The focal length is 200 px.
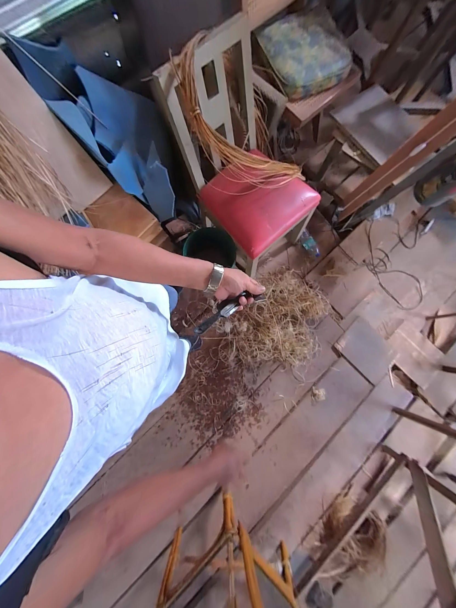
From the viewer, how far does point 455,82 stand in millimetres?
1178

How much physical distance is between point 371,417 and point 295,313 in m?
0.833

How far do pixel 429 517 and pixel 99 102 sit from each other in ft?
8.246

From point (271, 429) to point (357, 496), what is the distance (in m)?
0.584

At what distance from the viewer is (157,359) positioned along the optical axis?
1.239 ft

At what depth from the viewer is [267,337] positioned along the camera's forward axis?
4.279ft

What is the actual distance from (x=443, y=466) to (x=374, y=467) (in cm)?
47.9

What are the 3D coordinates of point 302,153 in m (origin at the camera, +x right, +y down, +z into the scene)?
(0.536, -1.080, 1.468)

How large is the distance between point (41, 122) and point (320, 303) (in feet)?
5.369

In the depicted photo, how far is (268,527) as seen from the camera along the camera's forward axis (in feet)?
3.896

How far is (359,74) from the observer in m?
1.078

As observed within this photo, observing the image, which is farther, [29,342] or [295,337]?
[295,337]

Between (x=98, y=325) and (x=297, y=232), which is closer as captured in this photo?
(x=98, y=325)

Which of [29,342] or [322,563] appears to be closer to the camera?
[29,342]

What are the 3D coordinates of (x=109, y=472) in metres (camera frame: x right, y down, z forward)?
(-0.680, 0.963, 1.167)

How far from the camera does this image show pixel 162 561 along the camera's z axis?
1.145 m

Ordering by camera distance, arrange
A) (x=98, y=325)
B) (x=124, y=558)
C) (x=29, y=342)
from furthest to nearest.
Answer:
1. (x=124, y=558)
2. (x=98, y=325)
3. (x=29, y=342)

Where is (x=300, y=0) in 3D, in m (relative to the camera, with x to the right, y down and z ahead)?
(0.367, -1.533, 1.032)

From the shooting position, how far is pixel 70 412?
210mm

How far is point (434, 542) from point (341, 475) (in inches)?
16.69

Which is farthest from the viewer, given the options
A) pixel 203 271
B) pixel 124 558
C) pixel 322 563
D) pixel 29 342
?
pixel 124 558

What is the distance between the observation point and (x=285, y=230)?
103.1 centimetres

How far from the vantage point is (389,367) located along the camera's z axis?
1339mm
